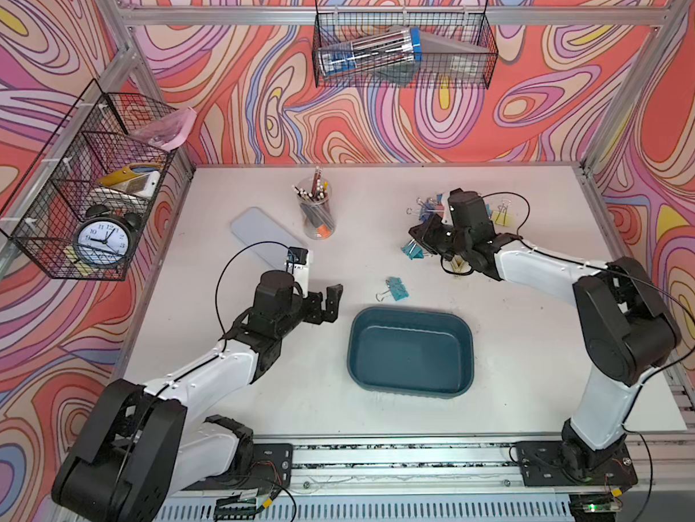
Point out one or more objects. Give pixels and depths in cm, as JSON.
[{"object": "dark teal storage tray", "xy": [392, 352], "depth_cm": 89.0}, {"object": "clear cup with pens", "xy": [316, 208], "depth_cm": 98.2}, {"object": "black alarm clock", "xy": [103, 241], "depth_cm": 68.5}, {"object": "translucent blue box lid", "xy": [258, 231], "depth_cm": 106.3}, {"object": "pink plastic item", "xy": [169, 132], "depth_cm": 78.6}, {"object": "yellow white box", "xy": [142, 179], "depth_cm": 76.0}]
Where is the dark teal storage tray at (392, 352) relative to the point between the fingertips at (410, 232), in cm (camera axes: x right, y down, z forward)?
-4.4, 25.0, -6.1
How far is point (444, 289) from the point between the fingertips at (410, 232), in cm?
16.1
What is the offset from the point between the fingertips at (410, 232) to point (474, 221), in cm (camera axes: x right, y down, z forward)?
9.4, -3.4, -20.2
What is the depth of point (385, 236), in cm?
107.3
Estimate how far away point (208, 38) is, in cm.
96.8
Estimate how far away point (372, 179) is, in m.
1.26
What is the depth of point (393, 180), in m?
1.26
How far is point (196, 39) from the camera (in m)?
0.97
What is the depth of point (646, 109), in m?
1.02
